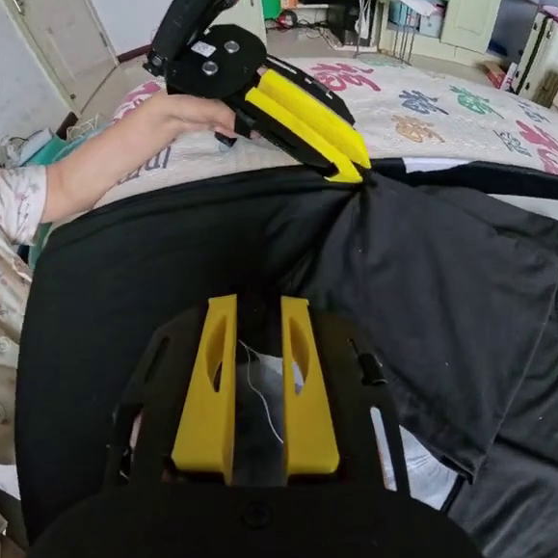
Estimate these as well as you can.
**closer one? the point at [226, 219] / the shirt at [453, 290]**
The shirt at [453, 290]

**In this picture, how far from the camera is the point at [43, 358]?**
24.8cm

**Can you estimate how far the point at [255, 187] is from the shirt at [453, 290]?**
24.3cm

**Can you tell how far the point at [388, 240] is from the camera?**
26.1cm

